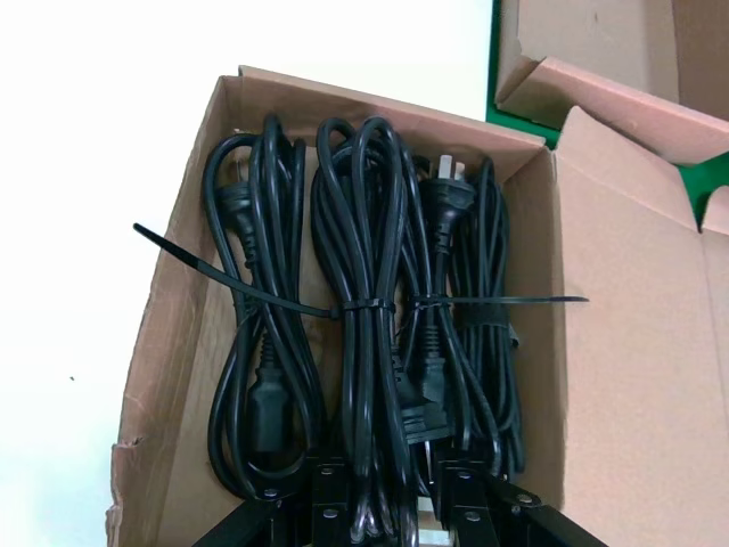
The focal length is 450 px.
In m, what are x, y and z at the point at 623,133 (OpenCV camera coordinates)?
(0.188, -0.104, 0.324)

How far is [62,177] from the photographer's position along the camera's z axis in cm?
24.5

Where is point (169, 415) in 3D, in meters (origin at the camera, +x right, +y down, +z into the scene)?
(-0.093, 0.065, 0.209)

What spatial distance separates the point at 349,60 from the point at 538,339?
219 millimetres

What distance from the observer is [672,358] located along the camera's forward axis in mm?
277

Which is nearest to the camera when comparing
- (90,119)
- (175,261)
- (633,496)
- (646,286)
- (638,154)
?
(175,261)

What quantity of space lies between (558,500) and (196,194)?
0.228 metres

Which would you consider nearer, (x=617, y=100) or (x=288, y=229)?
(x=288, y=229)

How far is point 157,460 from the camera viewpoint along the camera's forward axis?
20.0 centimetres

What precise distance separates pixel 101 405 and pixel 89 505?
4.6cm

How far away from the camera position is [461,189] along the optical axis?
251 mm

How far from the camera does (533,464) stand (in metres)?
0.229

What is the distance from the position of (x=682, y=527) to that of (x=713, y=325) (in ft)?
0.479

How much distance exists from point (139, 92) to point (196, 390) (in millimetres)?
180

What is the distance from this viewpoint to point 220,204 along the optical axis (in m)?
0.228

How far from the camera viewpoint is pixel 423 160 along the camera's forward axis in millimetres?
271

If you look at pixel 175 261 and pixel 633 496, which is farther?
pixel 633 496

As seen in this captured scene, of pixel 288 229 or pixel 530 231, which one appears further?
pixel 530 231

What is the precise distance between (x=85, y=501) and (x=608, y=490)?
0.256 metres

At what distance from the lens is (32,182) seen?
0.240 metres

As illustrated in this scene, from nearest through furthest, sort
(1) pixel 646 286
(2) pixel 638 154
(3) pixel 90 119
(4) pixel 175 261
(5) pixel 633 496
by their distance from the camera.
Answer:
1. (4) pixel 175 261
2. (5) pixel 633 496
3. (3) pixel 90 119
4. (1) pixel 646 286
5. (2) pixel 638 154

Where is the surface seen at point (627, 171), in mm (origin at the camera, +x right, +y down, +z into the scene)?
(177, -71, 300)

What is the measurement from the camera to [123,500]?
0.170m
